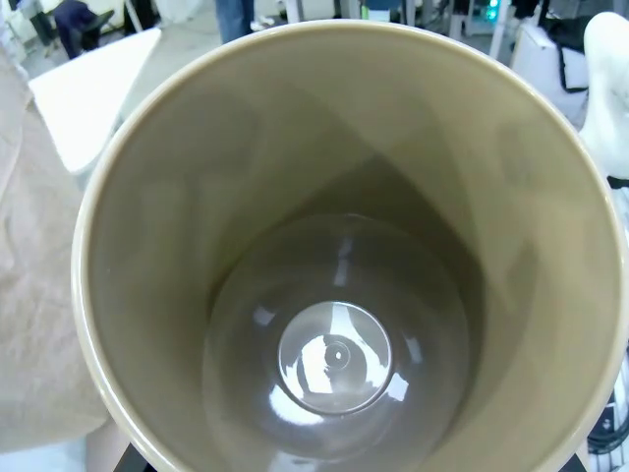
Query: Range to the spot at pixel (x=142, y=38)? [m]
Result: 0.911 m
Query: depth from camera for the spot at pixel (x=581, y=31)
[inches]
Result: 51.8 in
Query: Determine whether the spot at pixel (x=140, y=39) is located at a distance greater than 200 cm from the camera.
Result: No
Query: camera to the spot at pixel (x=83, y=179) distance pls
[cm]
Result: 61.8 cm
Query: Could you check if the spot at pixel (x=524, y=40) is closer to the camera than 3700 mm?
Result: Yes
